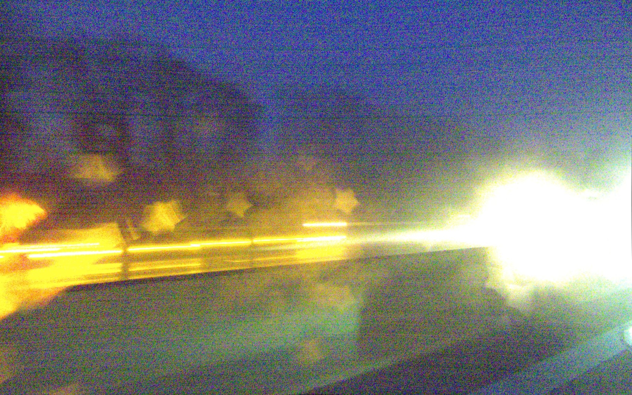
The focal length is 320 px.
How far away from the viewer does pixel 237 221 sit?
15.1 meters

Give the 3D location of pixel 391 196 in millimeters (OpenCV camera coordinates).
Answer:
(10475, -465, 46429)

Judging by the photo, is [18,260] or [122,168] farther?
[122,168]

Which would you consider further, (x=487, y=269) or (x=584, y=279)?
(x=584, y=279)

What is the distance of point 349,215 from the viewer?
39.9 m

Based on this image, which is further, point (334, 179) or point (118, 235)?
point (334, 179)

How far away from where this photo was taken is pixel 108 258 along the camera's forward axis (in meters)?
12.3

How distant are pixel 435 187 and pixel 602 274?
51814 millimetres

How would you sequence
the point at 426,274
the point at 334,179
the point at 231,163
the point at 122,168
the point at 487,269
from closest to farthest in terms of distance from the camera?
1. the point at 426,274
2. the point at 487,269
3. the point at 122,168
4. the point at 231,163
5. the point at 334,179

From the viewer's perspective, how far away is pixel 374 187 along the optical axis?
46.7 metres

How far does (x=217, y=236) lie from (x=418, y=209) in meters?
38.1

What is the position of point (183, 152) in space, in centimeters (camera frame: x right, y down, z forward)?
(-1543, -517, 3698)

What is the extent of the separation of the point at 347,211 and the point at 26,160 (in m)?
32.1

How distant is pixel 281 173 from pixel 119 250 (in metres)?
30.4

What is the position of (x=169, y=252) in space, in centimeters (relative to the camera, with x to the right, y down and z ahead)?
(-616, 208, 1342)

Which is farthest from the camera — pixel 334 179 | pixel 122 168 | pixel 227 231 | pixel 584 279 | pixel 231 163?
pixel 334 179

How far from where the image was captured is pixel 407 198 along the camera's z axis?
161ft

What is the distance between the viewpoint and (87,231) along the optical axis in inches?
472

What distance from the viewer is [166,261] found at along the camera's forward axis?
13.3 meters

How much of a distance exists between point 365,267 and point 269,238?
42.5 feet

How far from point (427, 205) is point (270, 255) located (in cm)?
3874

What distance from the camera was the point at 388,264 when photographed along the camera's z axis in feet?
11.2

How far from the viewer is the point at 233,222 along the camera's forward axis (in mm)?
14900
